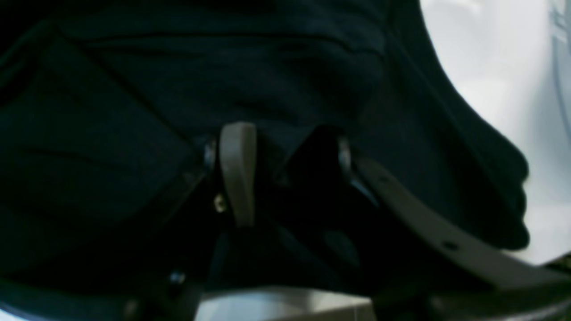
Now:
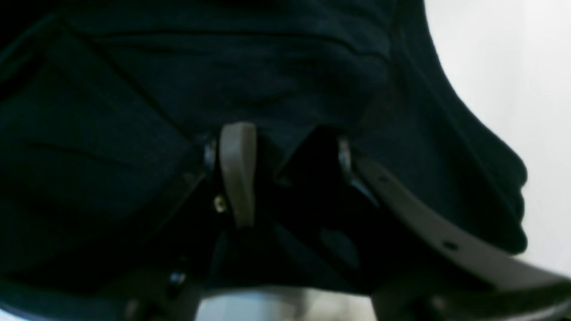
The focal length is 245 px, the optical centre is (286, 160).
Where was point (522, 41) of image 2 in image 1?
out of view
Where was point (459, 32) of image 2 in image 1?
out of view
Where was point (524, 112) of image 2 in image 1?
[512, 49]
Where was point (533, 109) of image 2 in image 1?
[522, 46]
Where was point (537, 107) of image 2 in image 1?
[526, 43]
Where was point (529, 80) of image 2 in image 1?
[517, 17]
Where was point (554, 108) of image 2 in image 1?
[543, 44]
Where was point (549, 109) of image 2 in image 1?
[538, 45]
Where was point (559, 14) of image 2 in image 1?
out of view
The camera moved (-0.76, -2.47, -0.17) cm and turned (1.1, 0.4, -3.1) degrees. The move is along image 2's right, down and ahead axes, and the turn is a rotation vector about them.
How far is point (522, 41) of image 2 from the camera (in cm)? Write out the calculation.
Match in image 1: out of view, so can't triangulate
Estimated depth ≈ 14.0 cm
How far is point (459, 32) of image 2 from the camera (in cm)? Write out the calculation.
Match in image 1: out of view, so can't triangulate
Estimated depth ≈ 13.7 cm
